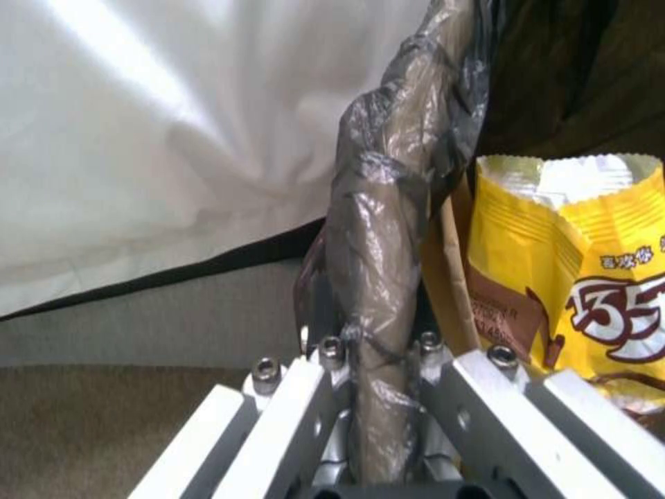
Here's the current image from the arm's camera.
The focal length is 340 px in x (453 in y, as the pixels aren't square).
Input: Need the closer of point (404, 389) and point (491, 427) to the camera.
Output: point (491, 427)
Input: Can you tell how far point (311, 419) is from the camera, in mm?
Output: 85
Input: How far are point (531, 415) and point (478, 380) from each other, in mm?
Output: 12
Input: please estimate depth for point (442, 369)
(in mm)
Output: 92
